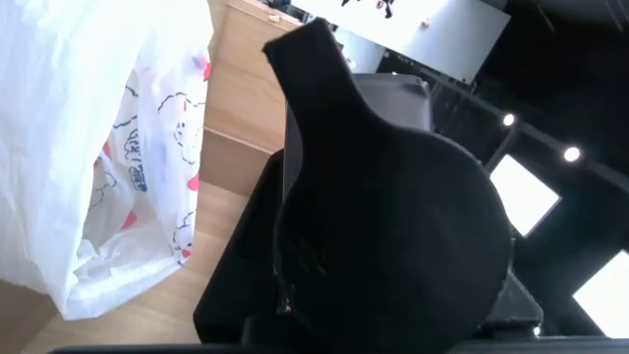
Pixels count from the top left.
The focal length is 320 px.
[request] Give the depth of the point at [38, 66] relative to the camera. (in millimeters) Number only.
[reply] 196
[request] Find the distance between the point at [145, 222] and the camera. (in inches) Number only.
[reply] 15.4
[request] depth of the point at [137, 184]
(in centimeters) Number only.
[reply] 37.2
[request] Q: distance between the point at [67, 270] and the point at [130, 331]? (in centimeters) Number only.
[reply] 20.8
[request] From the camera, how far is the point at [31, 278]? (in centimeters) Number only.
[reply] 27.5
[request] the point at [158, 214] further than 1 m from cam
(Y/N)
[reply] N
